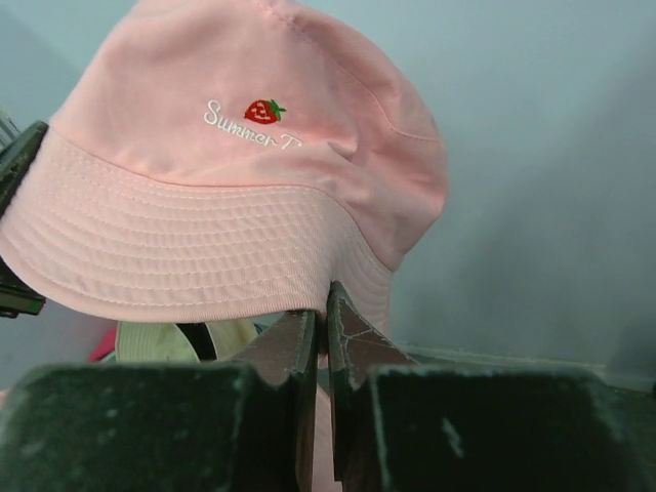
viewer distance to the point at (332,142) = 0.170 m
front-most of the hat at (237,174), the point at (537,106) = the hat at (237,174)
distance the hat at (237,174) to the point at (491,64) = 0.295 m
